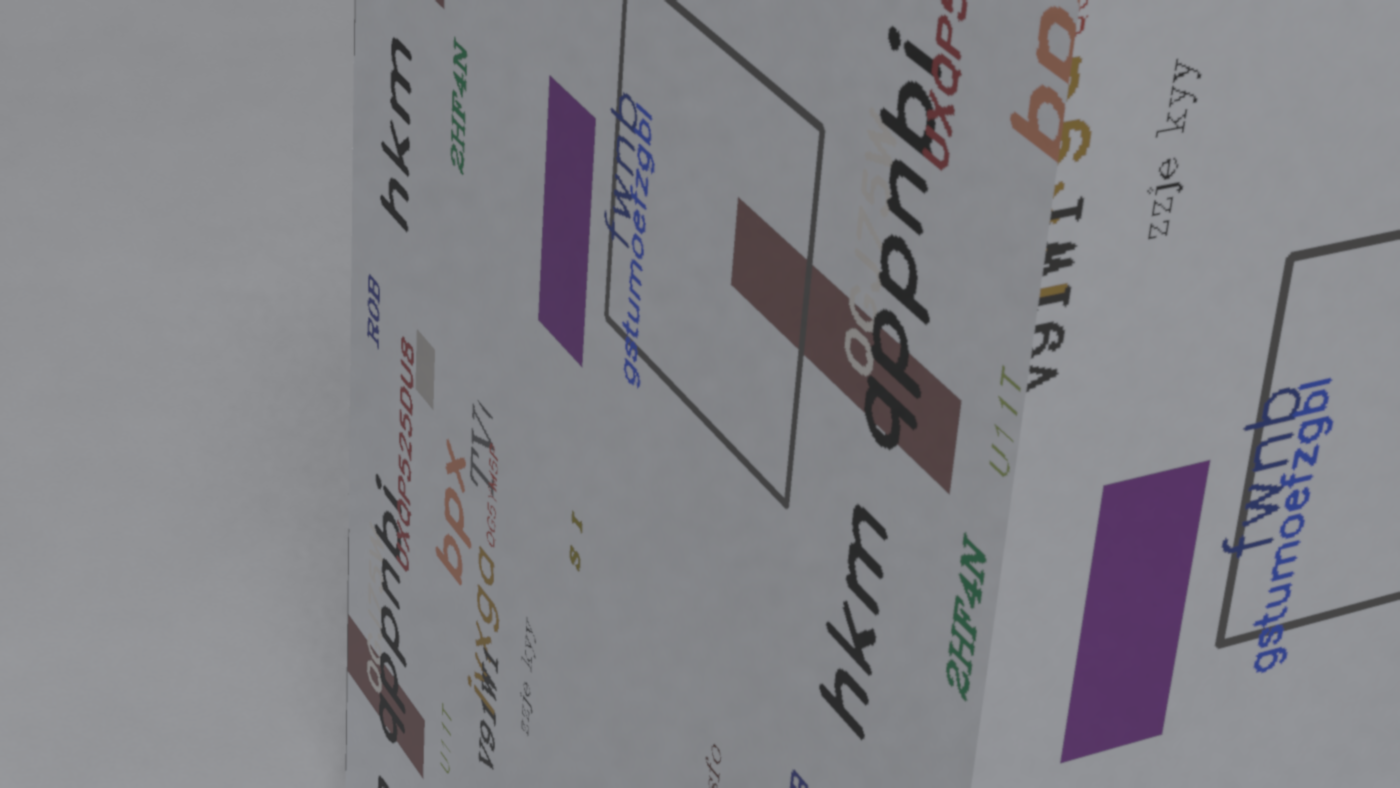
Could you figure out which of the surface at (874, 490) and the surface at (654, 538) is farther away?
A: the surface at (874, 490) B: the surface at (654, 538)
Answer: B: the surface at (654, 538)
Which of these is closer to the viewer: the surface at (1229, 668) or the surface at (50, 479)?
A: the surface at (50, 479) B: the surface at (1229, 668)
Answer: B: the surface at (1229, 668)
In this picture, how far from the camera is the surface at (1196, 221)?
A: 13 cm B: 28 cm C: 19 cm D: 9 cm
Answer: B: 28 cm
